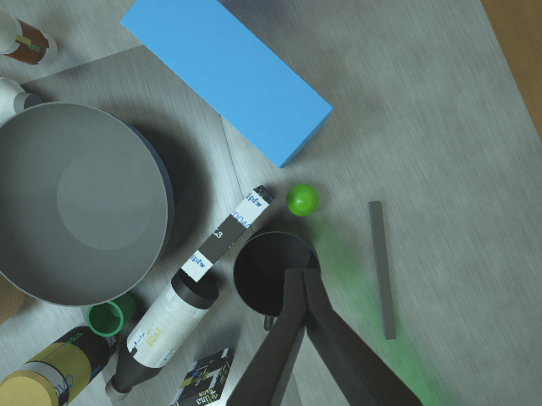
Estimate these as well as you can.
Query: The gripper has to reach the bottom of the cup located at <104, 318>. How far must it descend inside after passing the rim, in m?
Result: 0.037 m
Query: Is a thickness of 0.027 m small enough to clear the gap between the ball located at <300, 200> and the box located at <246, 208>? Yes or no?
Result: no
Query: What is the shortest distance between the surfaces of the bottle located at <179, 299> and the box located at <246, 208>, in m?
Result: 0.022 m
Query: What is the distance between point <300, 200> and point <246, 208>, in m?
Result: 0.071 m
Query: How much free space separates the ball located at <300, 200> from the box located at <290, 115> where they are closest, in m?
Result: 0.024 m
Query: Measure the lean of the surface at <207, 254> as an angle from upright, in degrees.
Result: 90°
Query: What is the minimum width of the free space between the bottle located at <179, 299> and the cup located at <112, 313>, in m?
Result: 0.012 m
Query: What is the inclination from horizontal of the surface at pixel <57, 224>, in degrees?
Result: 32°
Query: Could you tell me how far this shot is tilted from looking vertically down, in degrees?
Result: 8°
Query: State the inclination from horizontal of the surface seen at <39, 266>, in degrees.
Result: 63°
